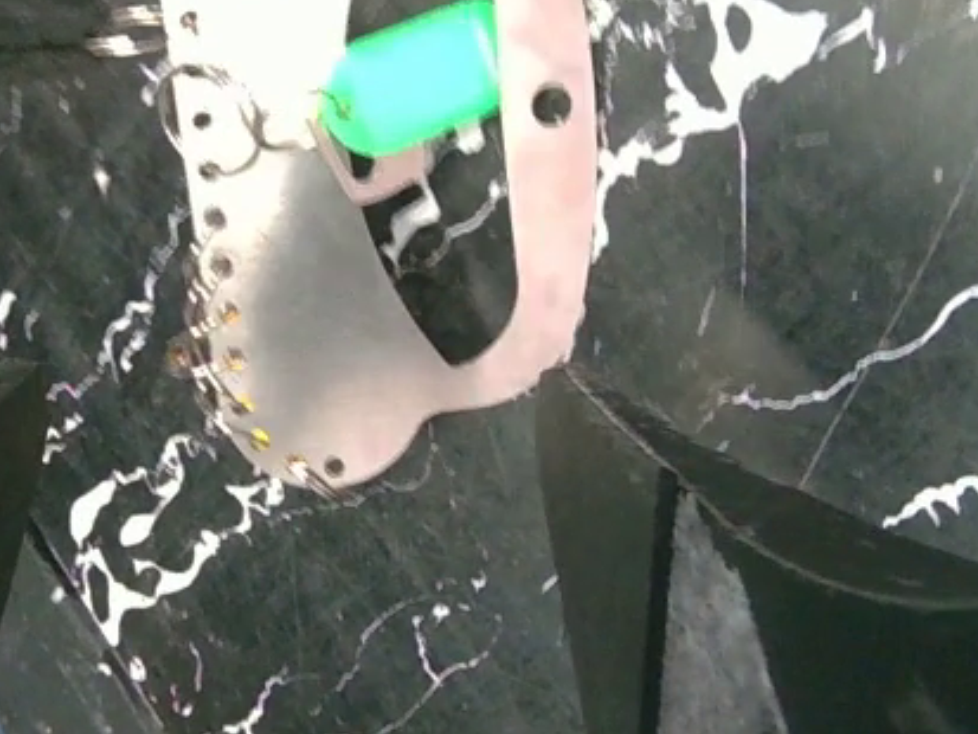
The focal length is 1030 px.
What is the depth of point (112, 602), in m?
0.301
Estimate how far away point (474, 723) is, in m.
0.239
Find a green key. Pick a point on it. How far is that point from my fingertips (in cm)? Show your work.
Where the fingertips would meet: pixel (283, 383), depth: about 14.9 cm
Green key: pixel (408, 91), depth: about 20.4 cm
Forward = object depth - fingertip depth = 20.4 - 14.9 = 5.5 cm
Right of the fingertips: about 2.2 cm
Down from the fingertips: about -5.1 cm
Distance = sqrt(forward^2 + right^2 + down^2) = sqrt(5.5^2 + 2.2^2 + (-5.1)^2) = 7.8 cm
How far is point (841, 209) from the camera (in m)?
0.188
